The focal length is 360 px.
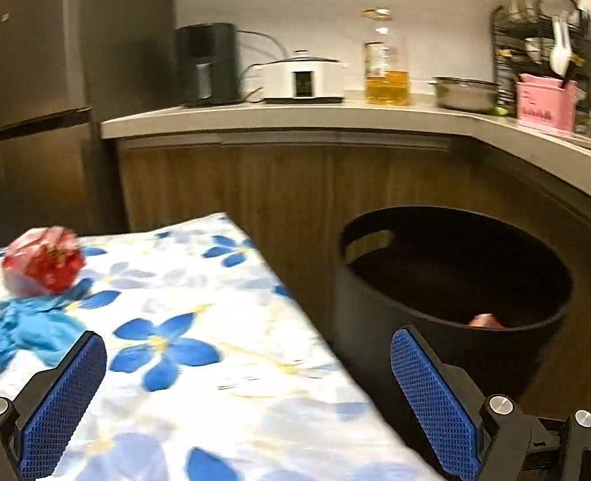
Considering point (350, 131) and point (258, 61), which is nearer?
point (350, 131)

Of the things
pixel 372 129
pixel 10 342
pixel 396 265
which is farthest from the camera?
pixel 372 129

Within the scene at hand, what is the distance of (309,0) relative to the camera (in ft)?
3.723

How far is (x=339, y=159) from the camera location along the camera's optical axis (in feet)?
2.762

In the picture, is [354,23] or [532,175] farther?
[354,23]

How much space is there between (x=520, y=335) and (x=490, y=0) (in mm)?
1509

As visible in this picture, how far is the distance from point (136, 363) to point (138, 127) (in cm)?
76.9

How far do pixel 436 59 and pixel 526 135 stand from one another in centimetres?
89.1

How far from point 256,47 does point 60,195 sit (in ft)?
2.976

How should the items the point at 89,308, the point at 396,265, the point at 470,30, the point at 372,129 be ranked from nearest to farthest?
the point at 89,308 → the point at 396,265 → the point at 372,129 → the point at 470,30

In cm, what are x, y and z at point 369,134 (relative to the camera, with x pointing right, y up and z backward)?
(18.4, 25.2, -81.0)

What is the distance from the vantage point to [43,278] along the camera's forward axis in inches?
10.91

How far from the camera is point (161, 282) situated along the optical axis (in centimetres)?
37.7

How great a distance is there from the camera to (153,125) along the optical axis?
2.724 feet

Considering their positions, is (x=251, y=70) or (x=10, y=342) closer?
(x=10, y=342)

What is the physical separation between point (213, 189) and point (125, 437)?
0.779 meters

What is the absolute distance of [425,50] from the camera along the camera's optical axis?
3.836 ft

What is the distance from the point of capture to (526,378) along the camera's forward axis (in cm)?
21.4

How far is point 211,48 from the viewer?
3.416 ft

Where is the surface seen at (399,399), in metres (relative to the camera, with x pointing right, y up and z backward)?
(0.079, -0.115, -0.232)

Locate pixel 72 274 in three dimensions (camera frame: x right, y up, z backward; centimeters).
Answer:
(-22.5, -3.6, -30.3)

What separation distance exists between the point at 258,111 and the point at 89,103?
0.463 m

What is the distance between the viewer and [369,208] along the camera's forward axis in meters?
0.886
